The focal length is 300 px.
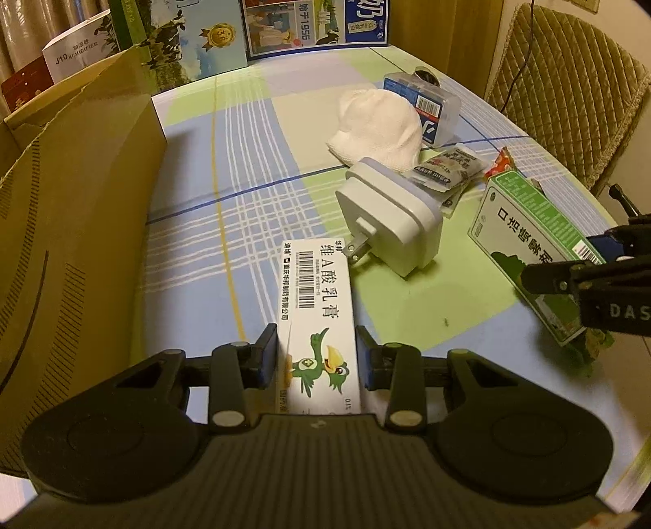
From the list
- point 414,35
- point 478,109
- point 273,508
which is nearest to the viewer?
point 273,508

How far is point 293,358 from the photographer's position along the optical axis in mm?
133

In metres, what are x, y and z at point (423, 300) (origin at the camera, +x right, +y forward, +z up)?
(0.066, 0.182, -0.026)

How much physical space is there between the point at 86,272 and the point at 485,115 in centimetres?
44.4

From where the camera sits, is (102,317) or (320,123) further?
(320,123)

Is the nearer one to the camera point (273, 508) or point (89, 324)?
point (273, 508)

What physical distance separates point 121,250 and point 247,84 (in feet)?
1.079

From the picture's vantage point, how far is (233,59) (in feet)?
1.370

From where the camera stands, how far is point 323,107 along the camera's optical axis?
32.9 centimetres

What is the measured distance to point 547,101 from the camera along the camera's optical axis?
0.522 metres

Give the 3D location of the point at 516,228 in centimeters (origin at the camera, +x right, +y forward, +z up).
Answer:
(12.6, 16.3, 1.9)

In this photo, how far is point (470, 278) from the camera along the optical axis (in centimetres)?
18.9

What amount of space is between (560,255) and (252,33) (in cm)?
54.8

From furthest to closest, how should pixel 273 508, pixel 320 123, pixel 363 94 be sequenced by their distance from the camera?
pixel 320 123 → pixel 363 94 → pixel 273 508

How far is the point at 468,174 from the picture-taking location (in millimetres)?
222

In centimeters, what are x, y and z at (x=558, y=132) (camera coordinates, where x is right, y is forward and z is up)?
(59.7, 52.6, 31.3)

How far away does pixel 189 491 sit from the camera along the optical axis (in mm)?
37

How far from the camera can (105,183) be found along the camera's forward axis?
16.3 centimetres

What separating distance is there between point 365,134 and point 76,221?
230 mm

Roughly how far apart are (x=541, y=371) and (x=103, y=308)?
0.887ft

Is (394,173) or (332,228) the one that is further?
(332,228)

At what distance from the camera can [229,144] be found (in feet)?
0.959

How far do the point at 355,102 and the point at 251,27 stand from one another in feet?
1.111
